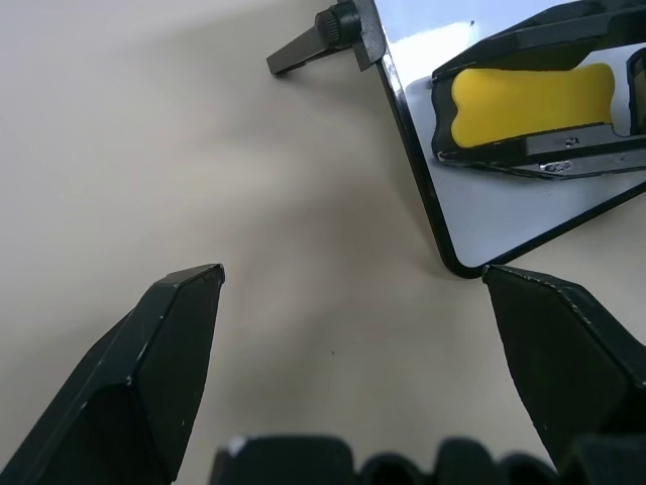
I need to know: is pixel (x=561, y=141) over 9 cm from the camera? yes
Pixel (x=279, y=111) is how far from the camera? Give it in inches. 5.7 in
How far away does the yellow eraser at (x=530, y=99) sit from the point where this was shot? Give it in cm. 13.2 cm
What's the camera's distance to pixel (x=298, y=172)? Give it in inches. 5.7 in
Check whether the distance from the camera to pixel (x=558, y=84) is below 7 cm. no
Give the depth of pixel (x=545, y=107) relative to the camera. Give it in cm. 13.3 cm
